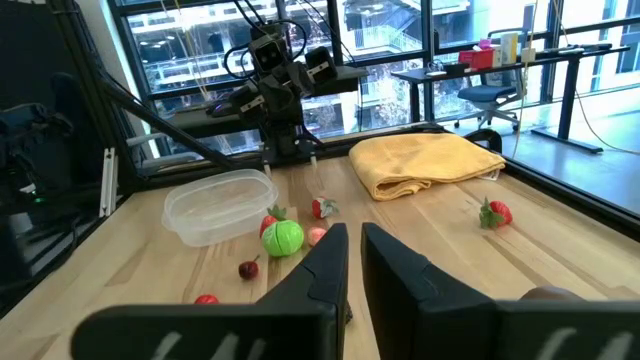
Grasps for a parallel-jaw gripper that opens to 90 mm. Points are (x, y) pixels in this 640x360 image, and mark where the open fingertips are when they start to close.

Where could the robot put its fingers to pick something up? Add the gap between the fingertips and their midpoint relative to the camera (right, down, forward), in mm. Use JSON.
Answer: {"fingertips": [[226, 283], [271, 263]], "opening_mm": 56, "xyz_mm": [-90, 109, 383]}

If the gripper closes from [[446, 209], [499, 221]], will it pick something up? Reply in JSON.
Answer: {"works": false, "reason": "finger_hits_object"}

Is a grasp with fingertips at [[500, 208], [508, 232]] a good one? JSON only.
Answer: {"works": true}

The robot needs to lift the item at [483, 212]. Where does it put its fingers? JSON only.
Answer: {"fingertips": [[467, 213], [525, 224]]}

